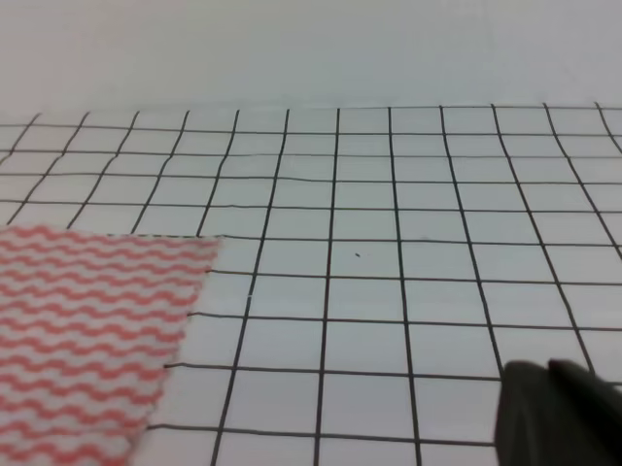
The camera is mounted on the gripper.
- Which one is farther, camera-wise: the spot at column 481, row 364 or the spot at column 549, row 72? Tell me briefly.
- Farther: the spot at column 549, row 72
- how far away is the spot at column 500, row 173 from the camera in this shot
[centimetres] Roughly is fine. Tell me briefly.
- The spot at column 500, row 173 sits about 47 cm away.
- Does the gap between the lens and the spot at column 259, row 173 exceed 90 cm?
- no
- How much is the distance from the spot at column 481, row 364 to the spot at column 352, row 241? [centimetres] Roughly is fine. Tell me briefly.
- Straight line: 13 cm.
- Let me check the distance from the spot at column 500, row 173 to the spot at column 526, row 222. [centimetres] Roughly is fine. Tell me briefly.
- It comes to 7 cm.
